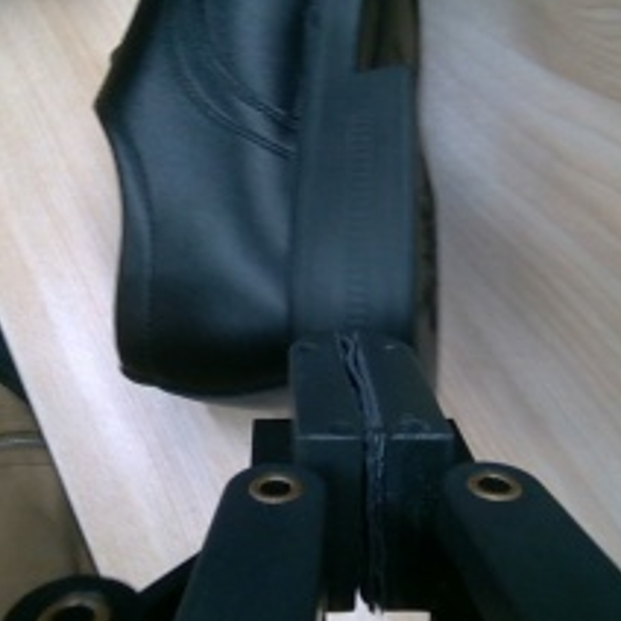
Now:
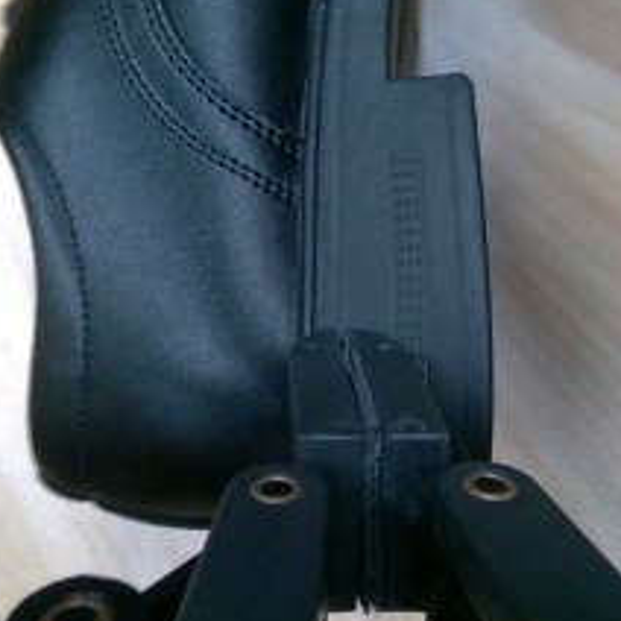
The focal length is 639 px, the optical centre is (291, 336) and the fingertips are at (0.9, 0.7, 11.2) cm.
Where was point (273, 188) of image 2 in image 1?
[279, 151]
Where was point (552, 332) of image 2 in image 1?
[525, 283]
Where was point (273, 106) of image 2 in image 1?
[280, 98]
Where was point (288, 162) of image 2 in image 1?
[288, 133]
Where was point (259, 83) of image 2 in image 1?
[271, 83]
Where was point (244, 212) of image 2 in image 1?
[261, 167]
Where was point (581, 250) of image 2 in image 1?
[550, 221]
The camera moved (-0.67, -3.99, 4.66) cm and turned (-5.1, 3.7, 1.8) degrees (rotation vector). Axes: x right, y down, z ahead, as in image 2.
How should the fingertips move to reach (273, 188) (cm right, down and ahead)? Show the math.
Match in image 1: (279, 151)
Lens distortion: small
Without the rotation = (279, 151) rotated by (5.1, -3.7, -1.8) degrees = (230, 88)
Parallax in y = 88 - 188 = -100 px
Pixels from centre = 88 - 336 = -248 px
Depth = (focal length · move down - pixels from centre · move ahead) / parallax = (639 · (-3.99) - (-248) · 4.66) / (-100) = (-2549.61 - (-1155.68)) / (-100) = -1393.93 / (-100) = 13.9 cm
Right of the camera = (x - centre x) · depth / focal length = (273 - 291) · 13.9 / 639 = -0.4 cm
Down from the camera = (y - centre y) · depth / focal length = (188 - 336) · 13.9 / 639 = -3.2 cm
From the fingertips = (right, down, depth) - fingertips = (-0.4, -3.2, 13.9) - (0.9, 0.7, 11.2) = (-1.3, -3.9, 2.7) cm
Between the fingers? no
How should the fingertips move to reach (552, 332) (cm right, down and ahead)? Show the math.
Match in image 1: (525, 283)
Lens distortion: small
Without the rotation = (525, 283) rotated by (5.1, -3.7, -1.8) degrees = (479, 220)
Parallax in y = 220 - 332 = -112 px
Pixels from centre = 220 - 336 = -116 px
Depth = (focal length · move down - pixels from centre · move ahead) / parallax = (639 · (-3.99) - (-116) · 4.66) / (-112) = (-2549.61 - (-540.56)) / (-112) = -2009.05 / (-112) = 17.9 cm
Right of the camera = (x - centre x) · depth / focal length = (552 - 291) · 17.9 / 639 = 7.3 cm
Down from the camera = (y - centre y) · depth / focal length = (332 - 336) · 17.9 / 639 = -0.1 cm
From the fingertips = (right, down, depth) - fingertips = (7.3, -0.1, 17.9) - (0.9, 0.7, 11.2) = (6.4, -0.8, 6.7) cm
Between the fingers? no
